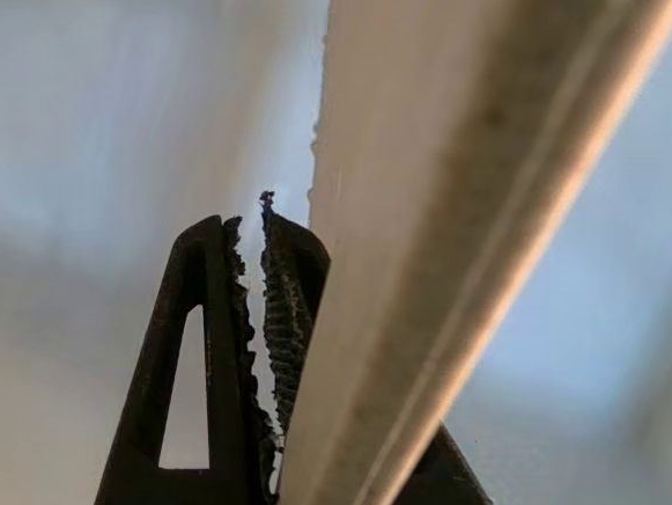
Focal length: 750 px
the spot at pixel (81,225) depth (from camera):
65.7 centimeters
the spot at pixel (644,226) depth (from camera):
64.4 centimeters
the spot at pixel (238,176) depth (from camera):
65.6 centimeters
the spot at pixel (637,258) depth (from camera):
64.3 centimeters
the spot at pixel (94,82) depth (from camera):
62.3 centimeters
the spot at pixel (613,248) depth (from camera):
62.8 centimeters
